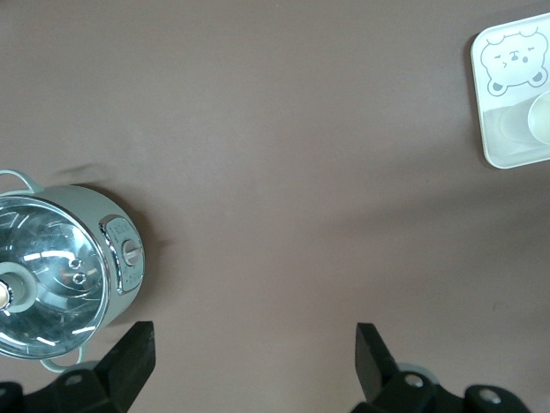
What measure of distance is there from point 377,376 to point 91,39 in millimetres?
648

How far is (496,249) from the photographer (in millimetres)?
582

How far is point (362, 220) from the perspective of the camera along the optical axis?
58.4 centimetres

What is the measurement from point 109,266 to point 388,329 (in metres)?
0.476

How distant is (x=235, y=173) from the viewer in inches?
22.91

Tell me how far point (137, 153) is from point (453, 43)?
54.6 centimetres

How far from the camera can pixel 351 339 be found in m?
0.613

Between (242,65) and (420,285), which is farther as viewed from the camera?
(420,285)

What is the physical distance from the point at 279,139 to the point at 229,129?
0.276 feet

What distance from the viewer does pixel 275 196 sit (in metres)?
0.584

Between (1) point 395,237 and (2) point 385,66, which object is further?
(1) point 395,237

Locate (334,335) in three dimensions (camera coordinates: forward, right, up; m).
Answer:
(0.614, 0.107, -0.234)

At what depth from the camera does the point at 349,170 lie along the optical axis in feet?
1.881

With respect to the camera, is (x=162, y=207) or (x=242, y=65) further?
(x=162, y=207)

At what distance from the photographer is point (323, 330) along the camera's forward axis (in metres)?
0.613

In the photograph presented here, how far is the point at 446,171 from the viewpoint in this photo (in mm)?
567

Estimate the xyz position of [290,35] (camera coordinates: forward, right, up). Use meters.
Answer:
(0.548, 0.025, 0.273)

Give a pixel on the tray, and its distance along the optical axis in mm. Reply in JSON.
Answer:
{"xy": [503, 151], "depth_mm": 555}
